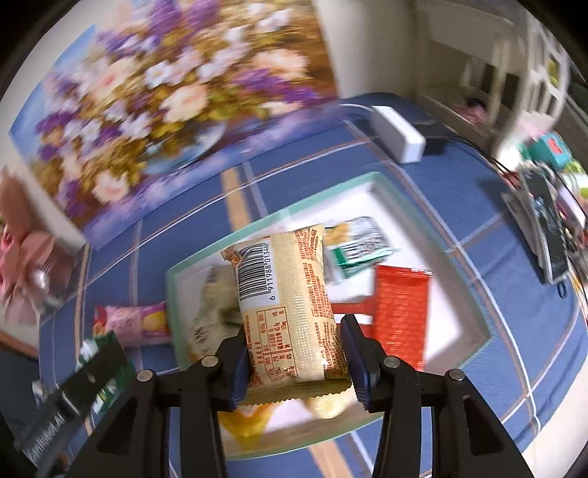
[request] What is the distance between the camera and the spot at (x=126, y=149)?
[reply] 254 mm
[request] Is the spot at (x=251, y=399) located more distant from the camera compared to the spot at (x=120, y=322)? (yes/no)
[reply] no
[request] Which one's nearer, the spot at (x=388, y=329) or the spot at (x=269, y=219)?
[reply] the spot at (x=388, y=329)
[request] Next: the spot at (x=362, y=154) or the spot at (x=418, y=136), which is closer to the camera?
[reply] the spot at (x=418, y=136)
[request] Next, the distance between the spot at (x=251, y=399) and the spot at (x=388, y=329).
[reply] 139 mm
